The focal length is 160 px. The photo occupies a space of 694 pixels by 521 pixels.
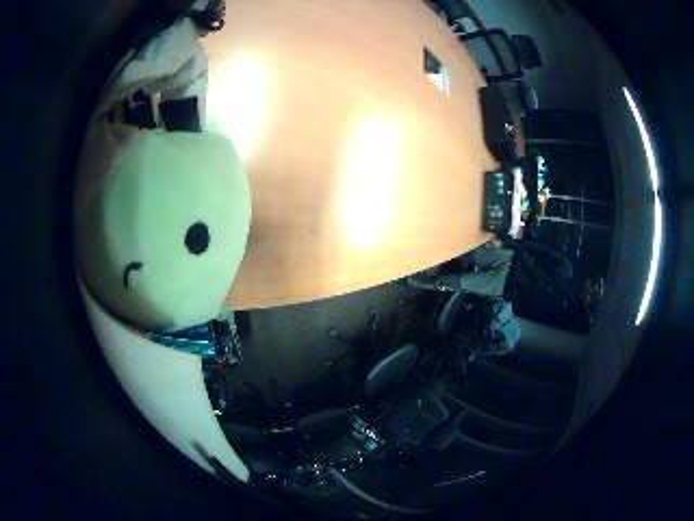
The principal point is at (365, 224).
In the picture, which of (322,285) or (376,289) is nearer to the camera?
(322,285)

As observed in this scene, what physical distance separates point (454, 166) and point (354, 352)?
1.798 metres

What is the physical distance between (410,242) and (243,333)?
1211 millimetres

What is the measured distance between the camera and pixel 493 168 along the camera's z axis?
903 mm

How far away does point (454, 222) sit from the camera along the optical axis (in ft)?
1.823

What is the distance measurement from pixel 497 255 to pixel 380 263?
1139 mm

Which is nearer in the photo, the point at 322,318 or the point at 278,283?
the point at 278,283

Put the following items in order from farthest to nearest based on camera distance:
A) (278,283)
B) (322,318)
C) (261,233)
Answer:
(322,318) → (278,283) → (261,233)

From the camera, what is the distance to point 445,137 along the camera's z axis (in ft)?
1.522

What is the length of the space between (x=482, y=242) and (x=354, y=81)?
1058 mm

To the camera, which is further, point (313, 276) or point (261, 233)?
point (313, 276)

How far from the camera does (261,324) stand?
0.839 metres

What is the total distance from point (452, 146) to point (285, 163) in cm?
53.6

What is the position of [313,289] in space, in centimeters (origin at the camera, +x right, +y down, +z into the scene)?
(-9.2, 12.1, 26.3)

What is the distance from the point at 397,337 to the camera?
1749 mm

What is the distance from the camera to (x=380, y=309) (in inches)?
57.87

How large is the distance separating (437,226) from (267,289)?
46.5cm

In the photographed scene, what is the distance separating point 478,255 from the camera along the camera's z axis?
3.703 feet

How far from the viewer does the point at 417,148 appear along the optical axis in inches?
15.01

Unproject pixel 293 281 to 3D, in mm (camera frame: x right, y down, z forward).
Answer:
(-117, 98, 241)

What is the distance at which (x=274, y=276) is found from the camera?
0.222 metres

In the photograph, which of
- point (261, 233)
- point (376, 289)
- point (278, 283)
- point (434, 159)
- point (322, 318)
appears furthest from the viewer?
point (376, 289)

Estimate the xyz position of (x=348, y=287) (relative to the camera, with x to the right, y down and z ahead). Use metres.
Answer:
(-0.035, 0.132, 0.306)
